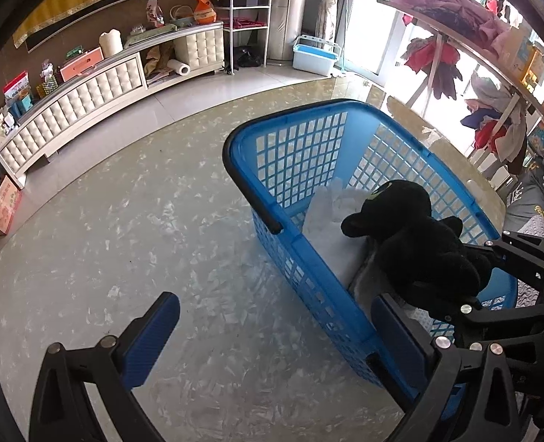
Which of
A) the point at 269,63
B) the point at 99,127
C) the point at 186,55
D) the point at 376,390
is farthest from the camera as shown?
the point at 269,63

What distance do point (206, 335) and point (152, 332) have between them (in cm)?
15.2

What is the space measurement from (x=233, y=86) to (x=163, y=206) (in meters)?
1.326

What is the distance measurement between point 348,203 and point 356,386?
0.708 ft

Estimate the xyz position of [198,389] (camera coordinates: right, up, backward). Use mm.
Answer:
(-74, -168, -173)

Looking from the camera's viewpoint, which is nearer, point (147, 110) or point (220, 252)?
point (220, 252)

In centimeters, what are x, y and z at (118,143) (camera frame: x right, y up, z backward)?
(-81.8, 41.7, -95.6)

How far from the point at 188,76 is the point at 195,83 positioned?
0.072 metres

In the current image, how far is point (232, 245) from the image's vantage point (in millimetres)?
261

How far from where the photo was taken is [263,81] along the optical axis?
1345mm

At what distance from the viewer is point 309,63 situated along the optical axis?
141.1cm

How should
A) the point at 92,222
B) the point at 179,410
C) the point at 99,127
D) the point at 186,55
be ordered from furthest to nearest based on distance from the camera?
the point at 186,55, the point at 99,127, the point at 92,222, the point at 179,410

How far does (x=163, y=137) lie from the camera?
355mm

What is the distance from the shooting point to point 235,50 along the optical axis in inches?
52.47

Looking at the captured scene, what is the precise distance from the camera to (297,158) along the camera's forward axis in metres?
0.226

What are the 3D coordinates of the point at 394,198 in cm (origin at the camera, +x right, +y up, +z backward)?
(10.1, 1.9, -16.7)

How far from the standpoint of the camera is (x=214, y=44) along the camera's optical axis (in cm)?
116.3

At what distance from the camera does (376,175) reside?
251 mm

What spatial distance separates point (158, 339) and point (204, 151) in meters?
0.313

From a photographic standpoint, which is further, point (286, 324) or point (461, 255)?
point (286, 324)

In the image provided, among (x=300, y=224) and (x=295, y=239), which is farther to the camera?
(x=300, y=224)

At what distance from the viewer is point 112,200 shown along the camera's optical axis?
28.1cm

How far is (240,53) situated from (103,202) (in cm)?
163.0
